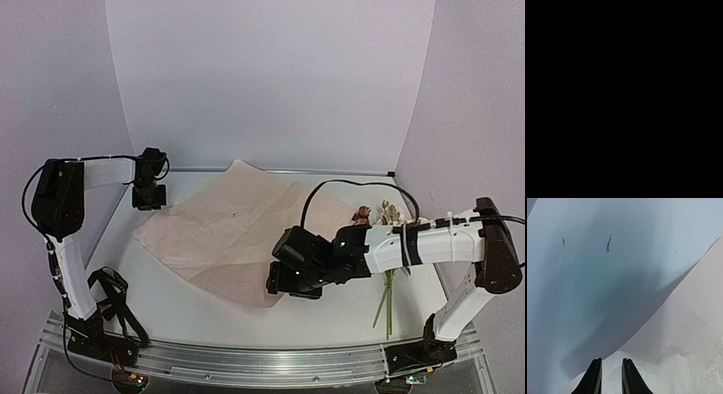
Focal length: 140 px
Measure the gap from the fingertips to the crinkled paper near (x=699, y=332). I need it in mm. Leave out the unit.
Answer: 123
